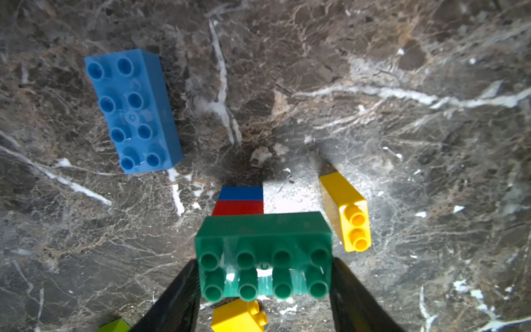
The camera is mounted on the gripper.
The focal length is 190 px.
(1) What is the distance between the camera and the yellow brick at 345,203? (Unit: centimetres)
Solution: 10.5 cm
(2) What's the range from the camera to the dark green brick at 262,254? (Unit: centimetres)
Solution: 8.3 cm
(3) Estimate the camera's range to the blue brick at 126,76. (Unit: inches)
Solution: 3.8 in
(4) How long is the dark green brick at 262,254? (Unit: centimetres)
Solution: 5.8 cm
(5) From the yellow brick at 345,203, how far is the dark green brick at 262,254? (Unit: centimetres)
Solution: 5.5 cm
